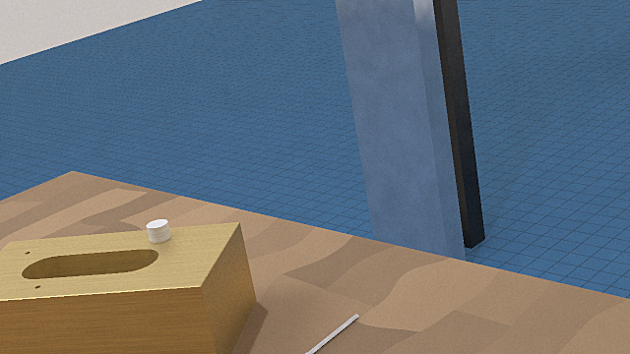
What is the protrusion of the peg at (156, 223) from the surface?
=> 0.011m
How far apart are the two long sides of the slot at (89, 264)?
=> 0.037m
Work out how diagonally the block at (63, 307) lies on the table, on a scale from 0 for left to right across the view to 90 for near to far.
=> 11 degrees
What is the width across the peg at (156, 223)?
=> 0.016m
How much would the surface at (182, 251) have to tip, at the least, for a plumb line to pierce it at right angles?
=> 0 degrees
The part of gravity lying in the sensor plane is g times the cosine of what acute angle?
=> 20 degrees
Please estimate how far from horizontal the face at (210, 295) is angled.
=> 90 degrees
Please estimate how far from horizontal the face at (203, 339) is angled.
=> 90 degrees
